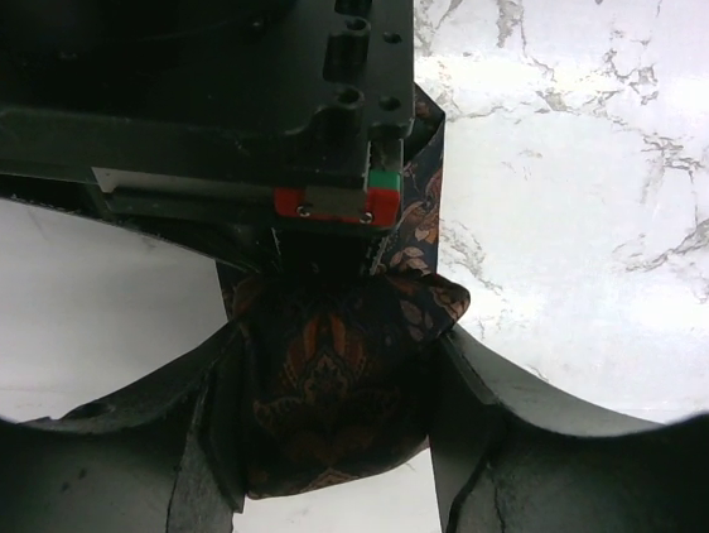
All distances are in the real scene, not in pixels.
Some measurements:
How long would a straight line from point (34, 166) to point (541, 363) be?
Close to 173 mm.
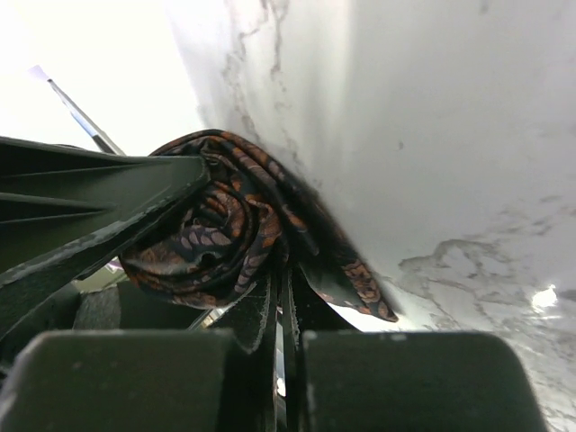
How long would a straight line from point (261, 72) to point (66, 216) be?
Close to 75 mm.
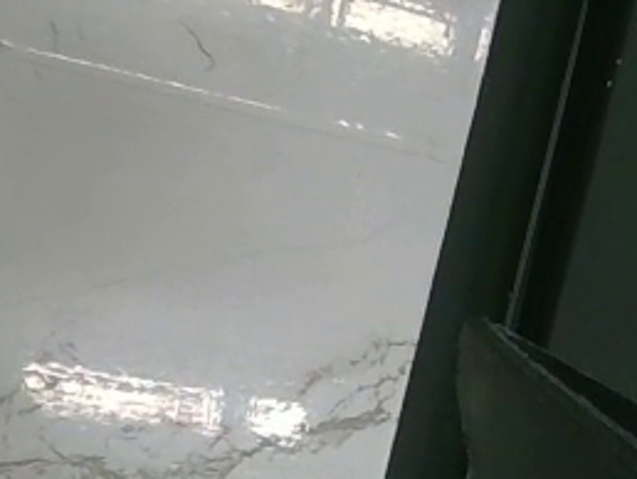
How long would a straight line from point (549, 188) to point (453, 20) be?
Close to 58 mm.
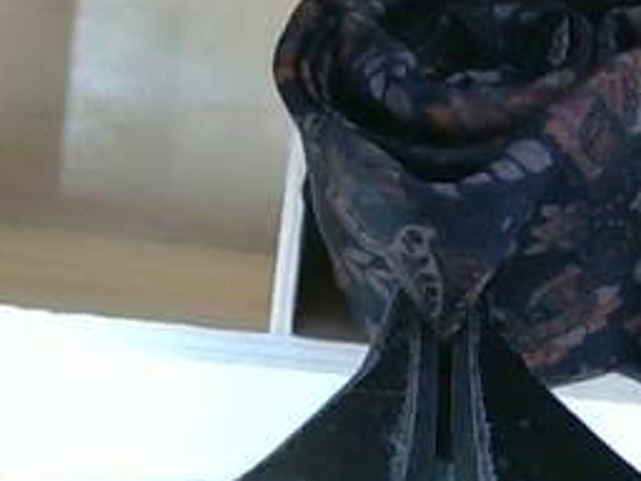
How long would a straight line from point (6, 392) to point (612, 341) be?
Close to 153 mm.
